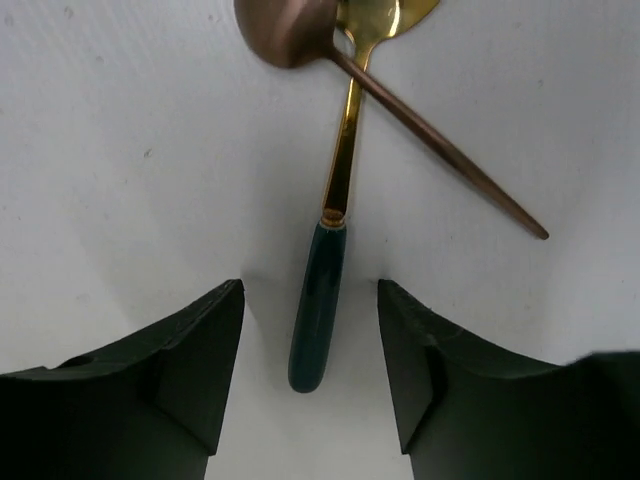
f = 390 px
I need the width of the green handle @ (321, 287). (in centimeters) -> Around 1.4 cm, I'd say.
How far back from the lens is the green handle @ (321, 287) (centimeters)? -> Roughly 14.4 cm.
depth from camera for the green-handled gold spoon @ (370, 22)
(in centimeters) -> 10.3 cm.
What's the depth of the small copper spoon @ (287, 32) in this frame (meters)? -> I'd say 0.105 m.
